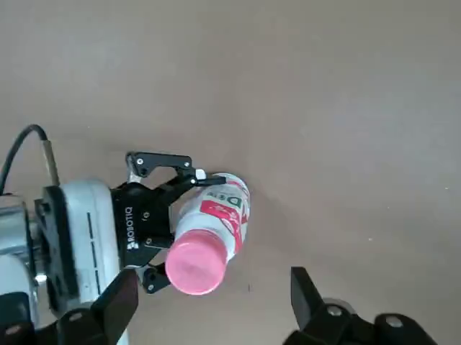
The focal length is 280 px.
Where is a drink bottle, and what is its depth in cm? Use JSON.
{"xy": [216, 223], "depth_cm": 20.7}
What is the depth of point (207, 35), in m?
0.350
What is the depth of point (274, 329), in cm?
40.1
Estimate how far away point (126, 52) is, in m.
0.361
